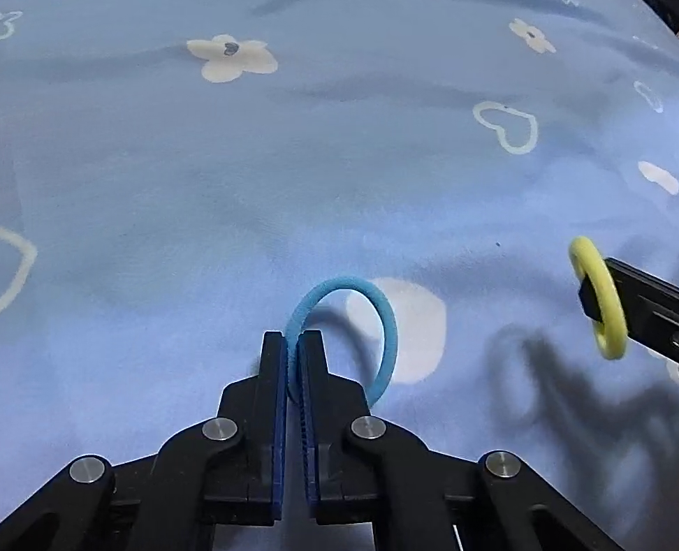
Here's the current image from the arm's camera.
(1) what depth is the spot at (88, 512) at
Give it in inches. Round it.
Solution: Approximately 2 inches.
(2) How far is the spot at (573, 483) to the spot at (102, 133) in inches? Round it.
Solution: Approximately 9 inches.
(3) What's the camera depth reading for the spot at (234, 538) in inches? Round it.
Solution: Approximately 4 inches.
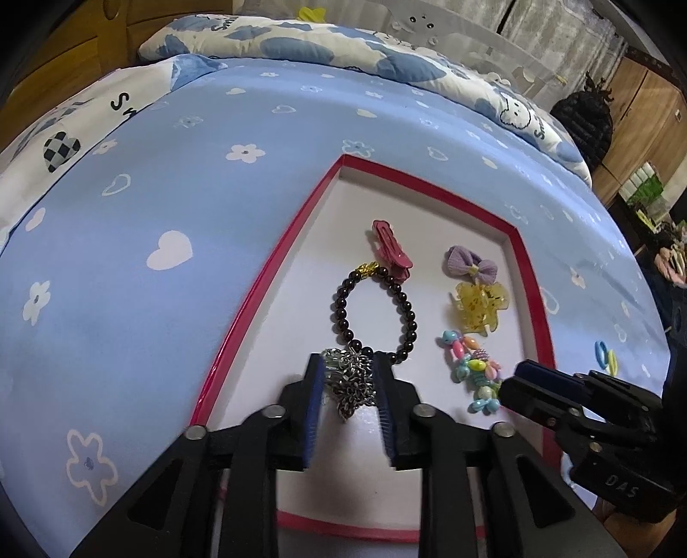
(4) what depth is the spot at (244, 230) at
Give it in inches. Round it.
Solution: Approximately 7 inches.
(5) How far is the spot at (442, 154) to the spot at (548, 364) in inches? Round it.
Solution: Approximately 13 inches.
(6) What's the camera depth reading for the spot at (548, 364) in inches? Round it.
Solution: Approximately 6 inches.
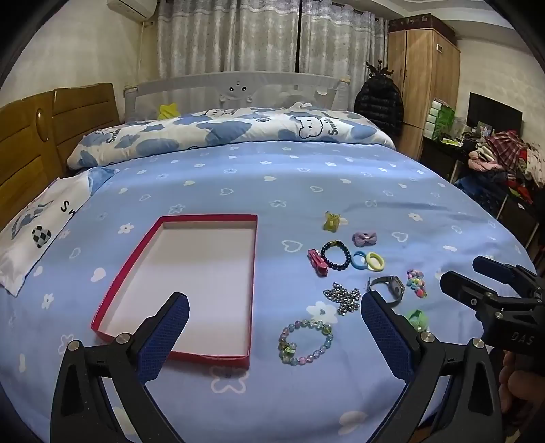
(7) what depth is the spot at (237, 297) at
Give it in inches. Round it.
Solution: Approximately 11 inches.
(8) How far is the spot at (237, 297) to the spot at (172, 386) in inches? Round it.
Solution: Approximately 6 inches.
(9) What's the camera depth reading for the spot at (232, 275) in inches? Round it.
Solution: Approximately 12 inches.
